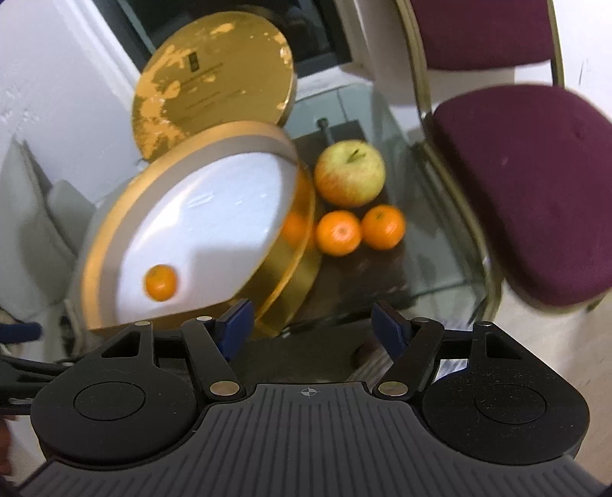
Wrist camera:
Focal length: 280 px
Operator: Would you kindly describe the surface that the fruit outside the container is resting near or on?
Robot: It appears to be a glass-topped table with a dark area beneath the fruit.
Operator: Which of the point at (456, 38) or the point at (161, 164) is the shorter distance from the camera? Use a full sentence.
Robot: Of the point at (456, 38) and the point at (161, 164), the camera is closer to the point at (456, 38).
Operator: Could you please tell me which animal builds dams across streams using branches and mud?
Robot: Beavers build dams across streams using branches and mud.
Operator: What's the distance from my viewpoint to the point at (301, 50)? Tell me briefly.
Robot: The camera is separated from the point at (301, 50) by 55.9cm.
Operator: The table at (373, 277) is how far from the camera? Tell me briefly.
Robot: Measured from the camera, the table at (373, 277) is 29.5cm away.
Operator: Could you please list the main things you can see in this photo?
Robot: I can see an apple, three small orange fruits, a round gold tin with a white interior, a worn gold lid, a purple cushioned chair and a black gripper.
Operator: Which is nearer in depth, the point at (506, 272) or the point at (483, 108)? Use a full sentence.
Robot: Of the point at (506, 272) and the point at (483, 108), the lower depth value goes to the point at (506, 272).
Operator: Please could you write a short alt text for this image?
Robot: A robot gripper faces a glass table holding an apple, small orange fruits and an open gold tin, with a purple chair alongside.
